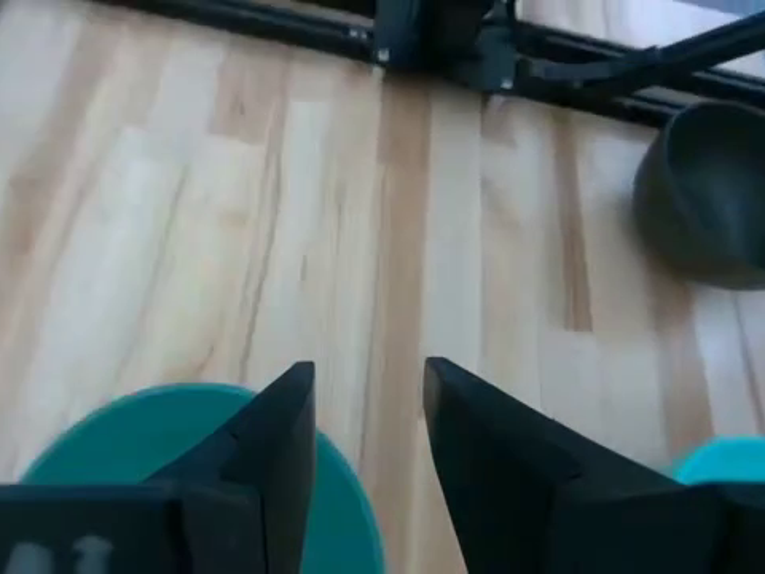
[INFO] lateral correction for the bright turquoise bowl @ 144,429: left
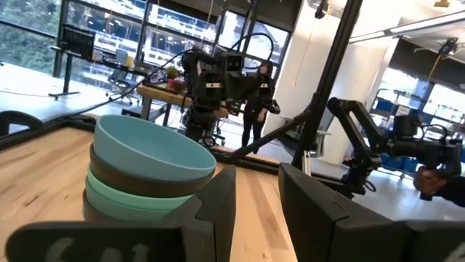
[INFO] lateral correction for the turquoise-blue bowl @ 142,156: left
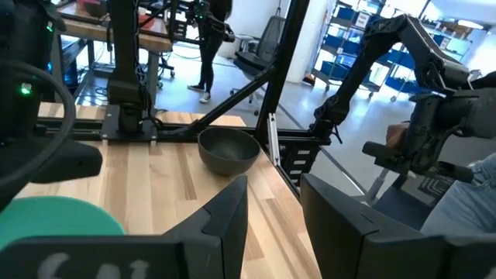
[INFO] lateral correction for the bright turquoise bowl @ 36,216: left
